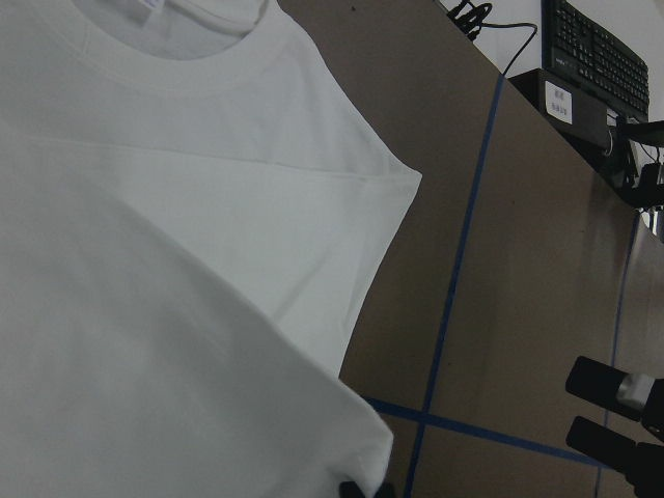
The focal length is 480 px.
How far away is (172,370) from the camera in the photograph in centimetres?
29.7

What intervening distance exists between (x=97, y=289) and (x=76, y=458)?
0.313 ft

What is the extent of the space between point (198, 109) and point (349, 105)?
0.460 ft

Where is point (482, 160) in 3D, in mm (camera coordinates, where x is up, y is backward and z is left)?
(103, -543, -169)

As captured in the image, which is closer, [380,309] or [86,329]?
[86,329]

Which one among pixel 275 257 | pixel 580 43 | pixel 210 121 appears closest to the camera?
pixel 210 121

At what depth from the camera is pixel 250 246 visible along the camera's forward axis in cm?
35.2

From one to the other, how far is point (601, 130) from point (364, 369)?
676mm

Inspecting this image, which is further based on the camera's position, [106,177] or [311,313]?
[311,313]

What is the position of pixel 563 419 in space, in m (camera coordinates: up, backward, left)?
(-0.219, -0.629, -0.302)

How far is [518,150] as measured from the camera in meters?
0.59

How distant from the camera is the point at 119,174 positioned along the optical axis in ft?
0.98

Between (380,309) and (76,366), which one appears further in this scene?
(380,309)

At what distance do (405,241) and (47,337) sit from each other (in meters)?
0.30

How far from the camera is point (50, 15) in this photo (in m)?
0.28

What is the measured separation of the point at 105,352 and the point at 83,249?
6.2 cm

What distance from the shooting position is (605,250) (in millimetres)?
732

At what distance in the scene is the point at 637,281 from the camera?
31.70 inches

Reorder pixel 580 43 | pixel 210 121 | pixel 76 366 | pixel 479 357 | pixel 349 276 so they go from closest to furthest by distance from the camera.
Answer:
1. pixel 76 366
2. pixel 210 121
3. pixel 349 276
4. pixel 479 357
5. pixel 580 43

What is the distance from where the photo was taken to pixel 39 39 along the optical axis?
27.4 centimetres

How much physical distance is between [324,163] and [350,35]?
122 mm

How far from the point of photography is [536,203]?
2.006ft

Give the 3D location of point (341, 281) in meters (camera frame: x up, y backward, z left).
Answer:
(-0.025, -0.402, -0.008)
